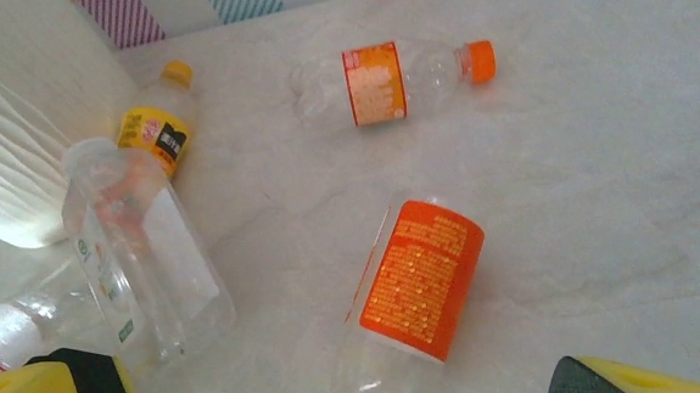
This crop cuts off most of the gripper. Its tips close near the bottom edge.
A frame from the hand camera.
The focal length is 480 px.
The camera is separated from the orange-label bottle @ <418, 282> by 24.3 centimeters.
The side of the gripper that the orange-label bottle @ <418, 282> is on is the right.
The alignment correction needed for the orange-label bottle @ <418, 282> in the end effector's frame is 5.5 centimeters to the right and 7.0 centimeters down.
